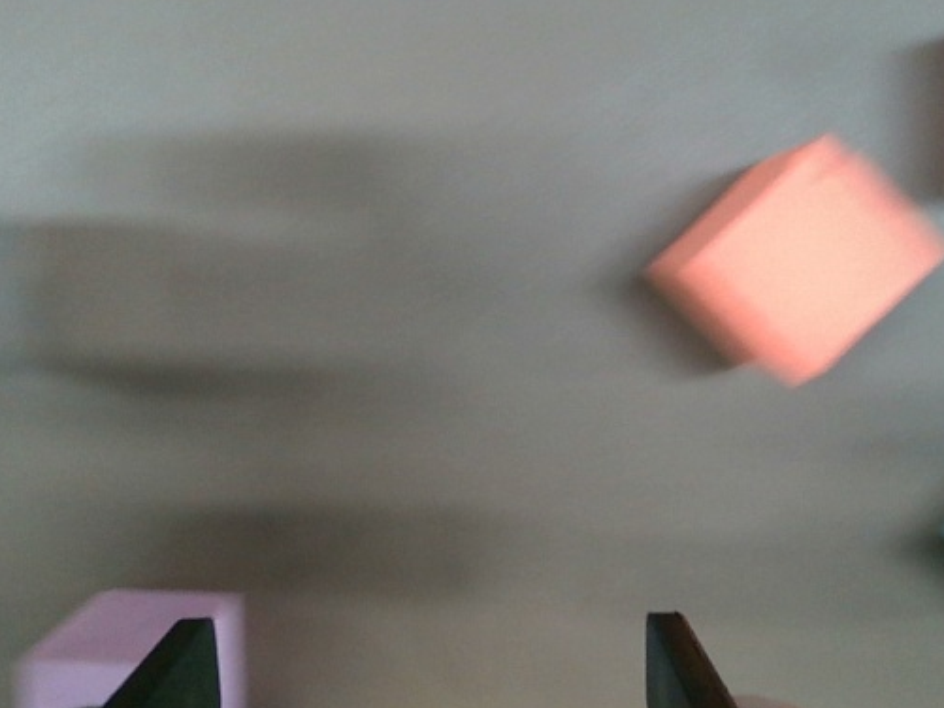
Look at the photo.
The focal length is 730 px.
In the pointing direction, the distance still to close between the jaws and the orange block is ninety-eight millimetres.
The horizontal and vertical correction to target the orange block is one hundred twenty-six millimetres right and eighty-eight millimetres up.
